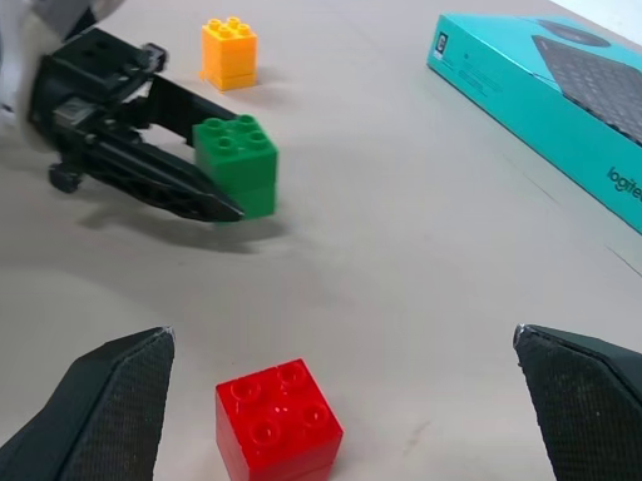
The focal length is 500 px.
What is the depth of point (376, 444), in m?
0.181
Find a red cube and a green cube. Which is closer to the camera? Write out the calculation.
Red cube: pixel (277, 430), depth ≈ 13.9 cm
Green cube: pixel (236, 154), depth ≈ 21.4 cm
Comparison: 13.9 < 21.4
Answer: red cube
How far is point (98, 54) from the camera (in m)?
0.215
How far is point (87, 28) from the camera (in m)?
0.200
